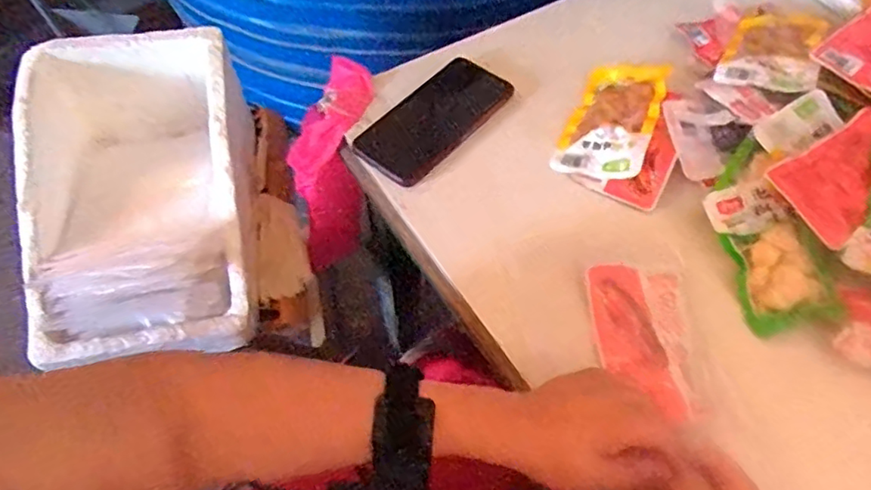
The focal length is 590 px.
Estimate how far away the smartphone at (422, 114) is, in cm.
58.2
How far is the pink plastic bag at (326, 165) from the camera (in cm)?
60.8
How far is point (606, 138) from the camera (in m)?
0.56
